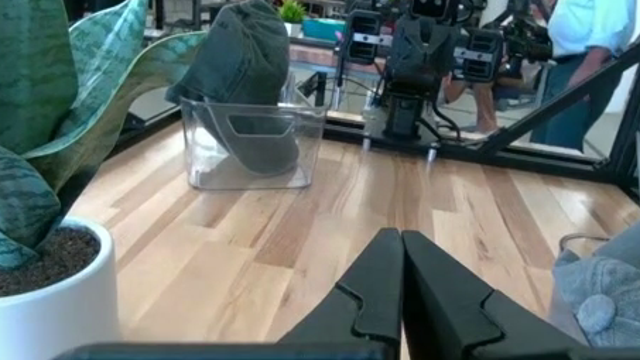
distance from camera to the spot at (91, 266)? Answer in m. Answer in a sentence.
The spot at (91, 266) sits 0.271 meters from the camera.
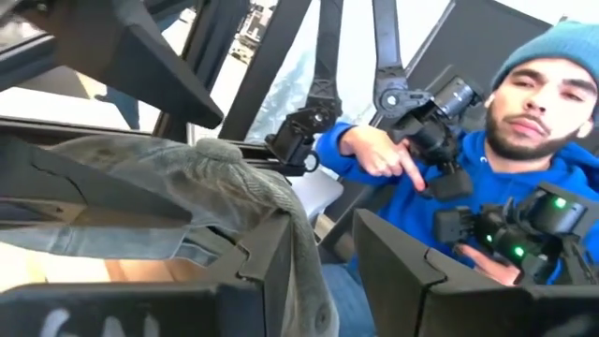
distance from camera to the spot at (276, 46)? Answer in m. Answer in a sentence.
The spot at (276, 46) sits 2.168 meters from the camera.
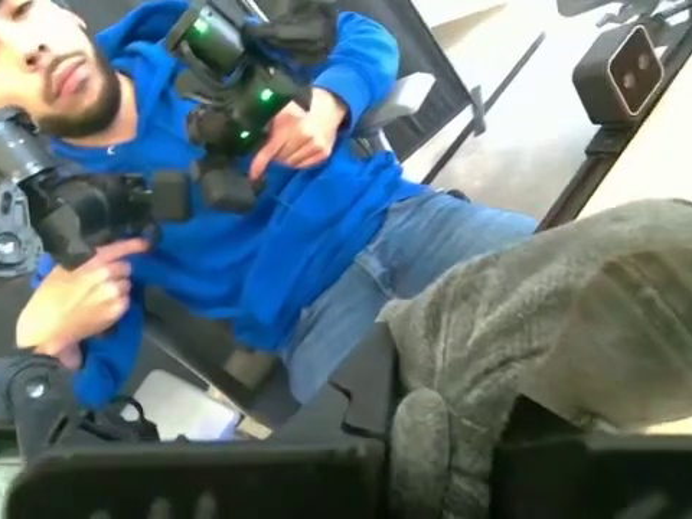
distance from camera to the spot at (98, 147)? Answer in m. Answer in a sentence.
The spot at (98, 147) sits 0.672 meters from the camera.
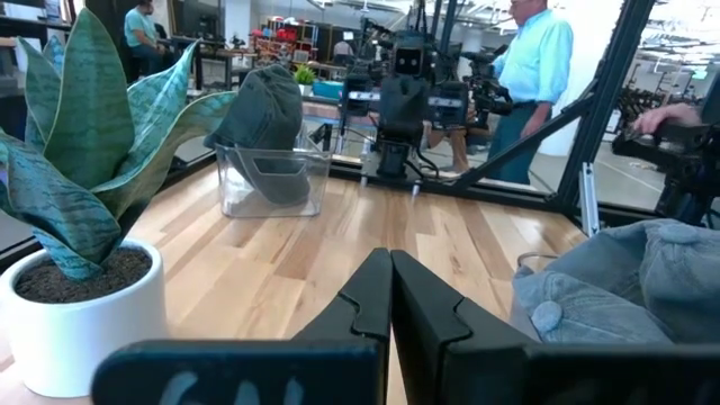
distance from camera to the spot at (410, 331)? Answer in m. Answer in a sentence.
The spot at (410, 331) sits 0.081 meters from the camera.
